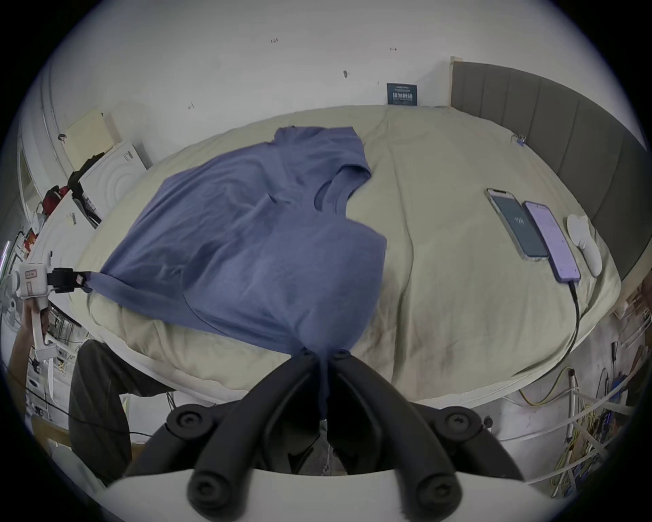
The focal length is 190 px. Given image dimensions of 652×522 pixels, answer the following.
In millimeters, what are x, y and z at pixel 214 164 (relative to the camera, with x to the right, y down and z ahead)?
(-298, -257, 417)

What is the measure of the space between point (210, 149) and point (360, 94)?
831mm

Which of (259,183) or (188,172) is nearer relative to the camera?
(259,183)

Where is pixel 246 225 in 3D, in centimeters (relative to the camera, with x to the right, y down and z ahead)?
(-10.6, -4.7, 23.9)

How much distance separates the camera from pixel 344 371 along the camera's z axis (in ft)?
0.249

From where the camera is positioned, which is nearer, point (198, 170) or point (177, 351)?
point (177, 351)

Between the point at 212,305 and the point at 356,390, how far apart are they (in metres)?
0.170

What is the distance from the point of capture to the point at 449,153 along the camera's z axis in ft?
1.046

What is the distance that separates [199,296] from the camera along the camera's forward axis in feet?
0.596

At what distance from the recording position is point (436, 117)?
19.60 inches

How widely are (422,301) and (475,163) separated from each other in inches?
14.00

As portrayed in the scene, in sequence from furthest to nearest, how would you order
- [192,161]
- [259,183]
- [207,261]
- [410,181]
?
1. [192,161]
2. [259,183]
3. [410,181]
4. [207,261]

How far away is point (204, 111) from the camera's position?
0.821 metres

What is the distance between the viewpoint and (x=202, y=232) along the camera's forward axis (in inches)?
9.95

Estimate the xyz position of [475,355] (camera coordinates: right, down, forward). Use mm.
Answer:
(134, 84, 125)

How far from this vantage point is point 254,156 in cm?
38.5

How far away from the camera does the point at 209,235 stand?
24.7 cm

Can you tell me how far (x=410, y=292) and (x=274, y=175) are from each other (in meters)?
0.295

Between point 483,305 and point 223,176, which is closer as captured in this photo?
point 483,305

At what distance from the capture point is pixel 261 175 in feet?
1.090

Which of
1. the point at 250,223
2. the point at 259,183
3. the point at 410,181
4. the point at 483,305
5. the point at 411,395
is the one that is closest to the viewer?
the point at 411,395

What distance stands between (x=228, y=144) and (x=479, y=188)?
2.522 feet

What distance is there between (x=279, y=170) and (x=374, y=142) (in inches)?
8.65
